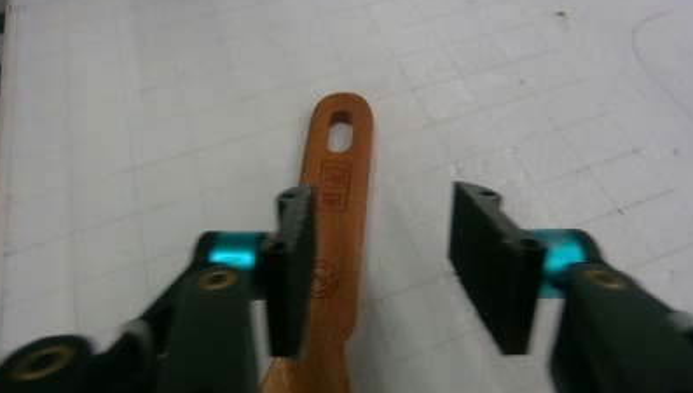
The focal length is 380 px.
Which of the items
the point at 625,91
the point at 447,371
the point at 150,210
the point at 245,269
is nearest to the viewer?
the point at 245,269

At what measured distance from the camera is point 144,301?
0.124m

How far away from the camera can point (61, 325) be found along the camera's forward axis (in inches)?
4.75

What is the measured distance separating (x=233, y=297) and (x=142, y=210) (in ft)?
0.319

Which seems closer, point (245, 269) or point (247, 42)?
point (245, 269)

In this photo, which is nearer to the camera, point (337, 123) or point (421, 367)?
point (421, 367)

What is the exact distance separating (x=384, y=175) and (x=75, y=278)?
0.114 meters

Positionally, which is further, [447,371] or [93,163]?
[93,163]

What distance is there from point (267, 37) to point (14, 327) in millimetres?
149

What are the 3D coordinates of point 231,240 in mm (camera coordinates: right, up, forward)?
(-23, -9, 77)

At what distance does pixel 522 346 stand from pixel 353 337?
0.058m

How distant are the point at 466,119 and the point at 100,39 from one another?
176mm

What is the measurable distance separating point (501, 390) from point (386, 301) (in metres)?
0.042

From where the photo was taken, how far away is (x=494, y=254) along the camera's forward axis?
7.5 cm

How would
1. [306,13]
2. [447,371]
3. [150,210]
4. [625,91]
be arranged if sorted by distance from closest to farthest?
[447,371] → [150,210] → [625,91] → [306,13]

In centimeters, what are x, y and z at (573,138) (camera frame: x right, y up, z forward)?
(9.2, 2.3, 15.3)

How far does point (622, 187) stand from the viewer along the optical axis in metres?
0.142

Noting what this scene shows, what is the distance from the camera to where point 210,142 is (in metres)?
0.153

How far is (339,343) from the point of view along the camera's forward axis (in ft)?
0.356

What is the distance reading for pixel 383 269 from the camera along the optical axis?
128mm

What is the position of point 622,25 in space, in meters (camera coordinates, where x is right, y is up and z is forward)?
(0.134, 0.083, 0.184)

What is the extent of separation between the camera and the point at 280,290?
0.229 feet

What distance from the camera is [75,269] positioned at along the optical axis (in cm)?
12.9
